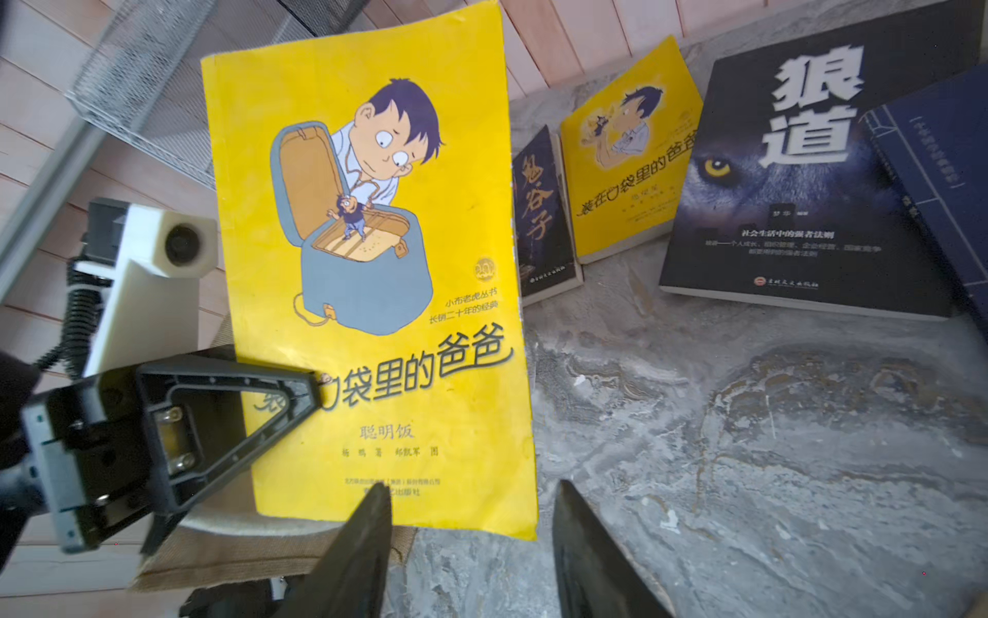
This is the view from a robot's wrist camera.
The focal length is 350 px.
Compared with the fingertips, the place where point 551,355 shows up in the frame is higher.
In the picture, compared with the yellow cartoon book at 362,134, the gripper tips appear lower.
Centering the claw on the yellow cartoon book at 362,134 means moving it 2.0 in left and 3.2 in up.
